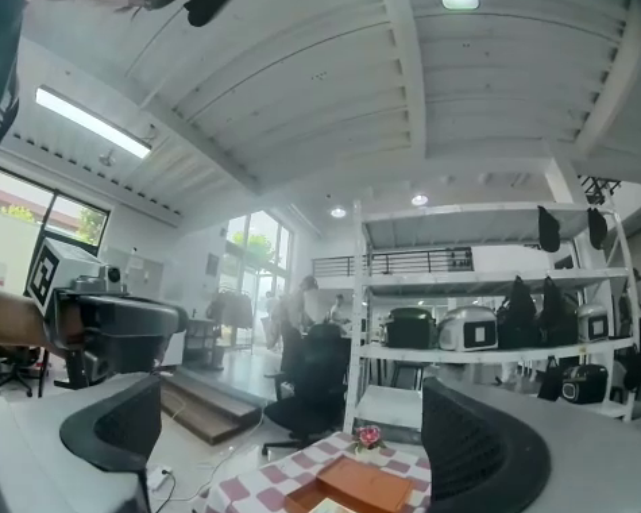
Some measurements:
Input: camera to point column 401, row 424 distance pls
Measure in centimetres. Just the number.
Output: 84.9
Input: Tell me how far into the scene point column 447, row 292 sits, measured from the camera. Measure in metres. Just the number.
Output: 1.394
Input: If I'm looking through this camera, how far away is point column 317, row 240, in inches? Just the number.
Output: 293.8
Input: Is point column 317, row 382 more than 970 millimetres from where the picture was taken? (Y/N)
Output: Y
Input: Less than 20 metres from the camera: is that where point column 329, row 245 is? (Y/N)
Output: Y
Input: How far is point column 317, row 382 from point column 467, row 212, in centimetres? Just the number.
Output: 160.5
